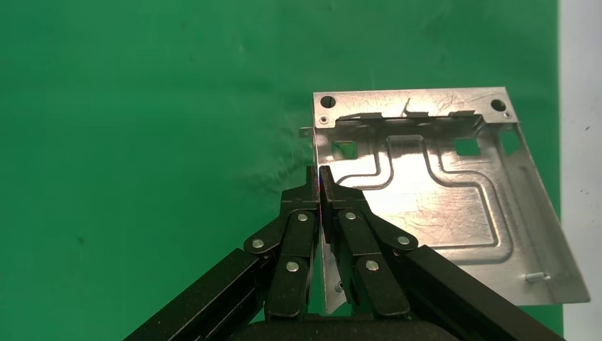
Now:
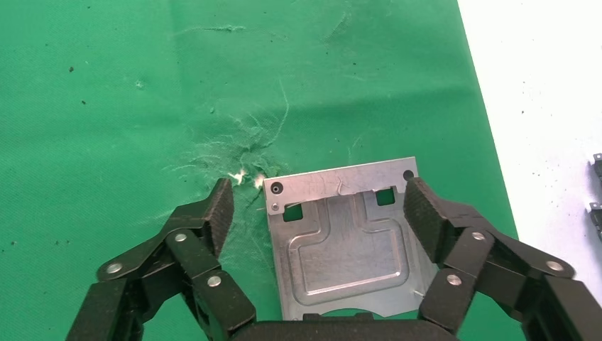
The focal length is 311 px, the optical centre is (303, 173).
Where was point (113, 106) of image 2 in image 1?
[216, 66]
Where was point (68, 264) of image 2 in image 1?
[161, 202]
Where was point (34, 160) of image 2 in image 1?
[143, 104]
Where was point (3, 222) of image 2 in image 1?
[113, 155]
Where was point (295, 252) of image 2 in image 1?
hidden
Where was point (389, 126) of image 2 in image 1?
hidden
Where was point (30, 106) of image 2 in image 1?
[144, 54]
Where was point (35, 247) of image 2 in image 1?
[136, 182]
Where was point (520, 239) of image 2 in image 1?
hidden
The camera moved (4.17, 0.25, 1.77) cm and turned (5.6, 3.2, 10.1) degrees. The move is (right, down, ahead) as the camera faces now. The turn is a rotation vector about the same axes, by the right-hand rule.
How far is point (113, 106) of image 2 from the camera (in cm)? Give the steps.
Match in image 1: (216, 66)
Lens distortion: small
Corrected for the turn = (216, 66) rotated by (-5.6, -3.2, -10.1) degrees = (185, 115)
Parallax in x = 185 − 113 = 72 px
Pixels from centre = 185 − 303 = -118 px
Depth = (focal length × move right − pixels from centre × move ahead) ÷ parallax = (311 × 4.17 − (-118) × 1.77) ÷ 72 = (1296.87 − (-208.86)) ÷ 72 = 1505.73 ÷ 72 = 20.9 cm
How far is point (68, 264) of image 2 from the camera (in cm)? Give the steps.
Match in image 1: (161, 202)
Lens distortion: small
Corrected for the turn = (161, 202) rotated by (-5.6, -3.2, -10.1) degrees = (147, 261)
Parallax in x = 147 − 68 = 79 px
Pixels from centre = 147 − 303 = -156 px
Depth = (focal length × move right − pixels from centre × move ahead) ÷ parallax = (311 × 4.17 − (-156) × 1.77) ÷ 79 = (1296.87 − (-276.12)) ÷ 79 = 1572.99 ÷ 79 = 19.9 cm
